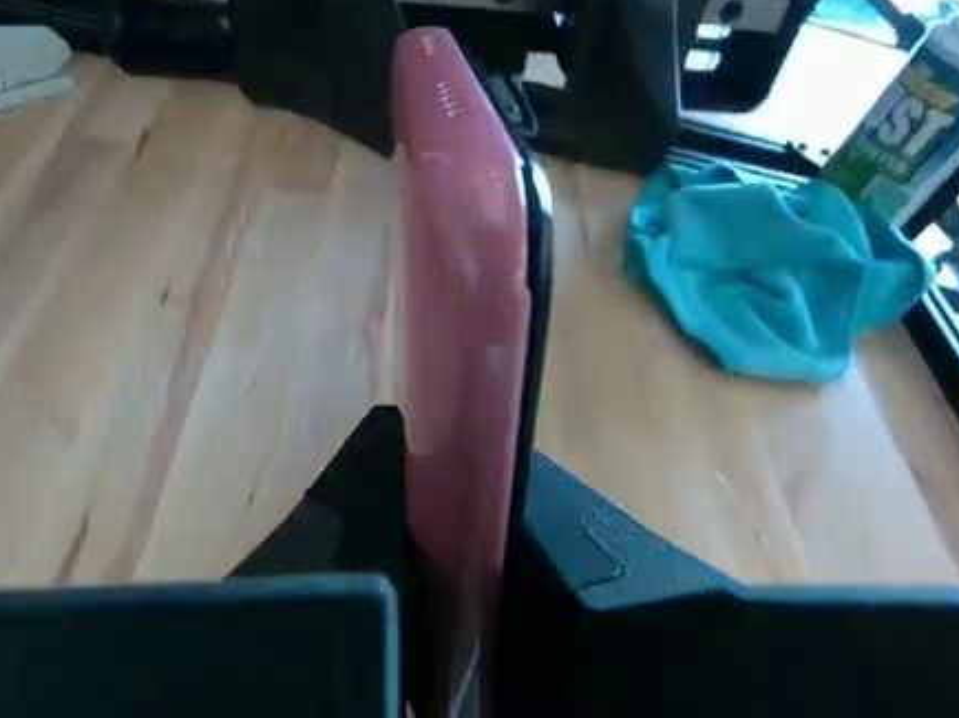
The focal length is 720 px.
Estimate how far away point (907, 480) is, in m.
0.394
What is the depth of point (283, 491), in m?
0.313
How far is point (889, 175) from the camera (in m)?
0.458
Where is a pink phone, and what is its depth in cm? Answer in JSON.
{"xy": [476, 188], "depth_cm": 5.9}
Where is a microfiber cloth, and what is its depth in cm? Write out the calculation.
Pixel: (781, 272)
Endpoints: (679, 171), (852, 344)
Size in pixels = sqrt((852 - 679)^2 + (344 - 171)^2) = 245 px
Actual size ≈ 16.0 cm
Depth = focal length * actual size / size in pixels = 720 * 16.0 / 245 = 47.0 cm
